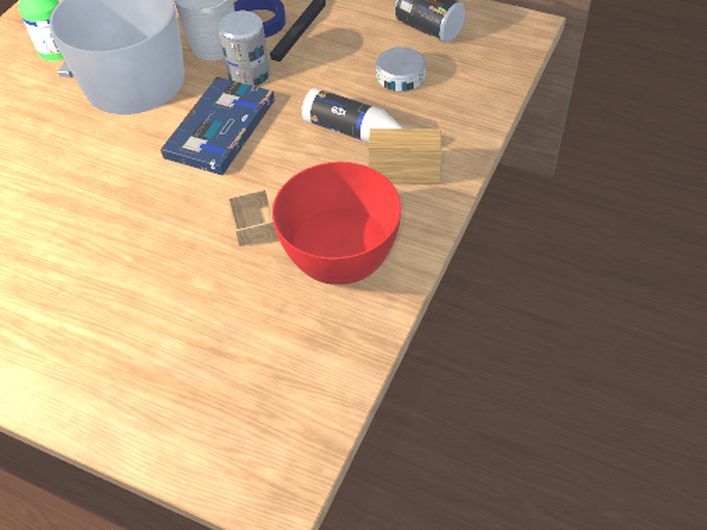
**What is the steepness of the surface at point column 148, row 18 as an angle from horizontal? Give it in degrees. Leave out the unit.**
84

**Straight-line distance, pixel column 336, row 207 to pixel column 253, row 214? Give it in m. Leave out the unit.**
0.13

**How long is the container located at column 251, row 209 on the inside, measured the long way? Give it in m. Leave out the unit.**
0.06

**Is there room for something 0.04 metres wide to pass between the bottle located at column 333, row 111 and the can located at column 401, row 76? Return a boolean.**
true

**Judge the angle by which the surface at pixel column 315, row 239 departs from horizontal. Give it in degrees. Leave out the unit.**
0

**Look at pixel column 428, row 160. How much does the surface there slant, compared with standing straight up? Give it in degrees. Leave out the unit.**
0

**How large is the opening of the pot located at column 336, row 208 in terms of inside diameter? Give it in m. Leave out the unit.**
0.17

